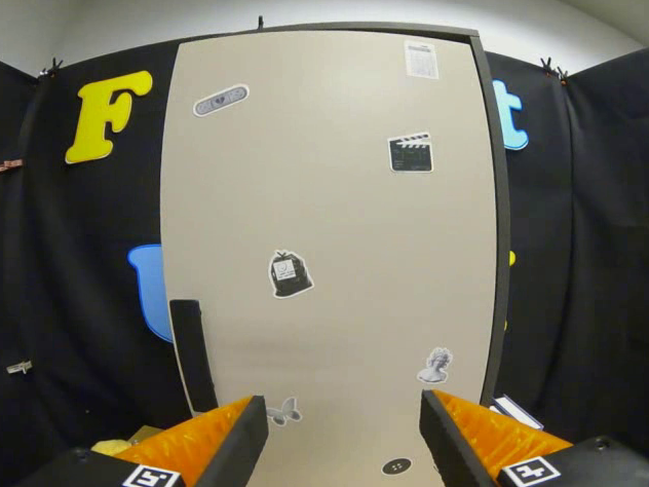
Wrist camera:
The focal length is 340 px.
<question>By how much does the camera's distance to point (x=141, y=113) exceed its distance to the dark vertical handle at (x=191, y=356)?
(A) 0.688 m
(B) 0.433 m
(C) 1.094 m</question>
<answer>B</answer>
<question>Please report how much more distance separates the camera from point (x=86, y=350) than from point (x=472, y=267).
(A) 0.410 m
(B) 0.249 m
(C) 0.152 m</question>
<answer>A</answer>
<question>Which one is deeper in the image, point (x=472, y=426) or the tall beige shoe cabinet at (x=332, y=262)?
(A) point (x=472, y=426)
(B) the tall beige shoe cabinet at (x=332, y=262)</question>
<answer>B</answer>
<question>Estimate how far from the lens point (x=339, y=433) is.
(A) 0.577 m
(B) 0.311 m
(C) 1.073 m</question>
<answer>B</answer>
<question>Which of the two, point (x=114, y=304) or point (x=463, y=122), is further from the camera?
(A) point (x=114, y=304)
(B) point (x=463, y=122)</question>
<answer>A</answer>
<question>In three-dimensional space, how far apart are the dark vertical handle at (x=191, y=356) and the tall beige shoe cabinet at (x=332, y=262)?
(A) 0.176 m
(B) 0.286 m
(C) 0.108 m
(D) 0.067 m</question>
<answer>A</answer>
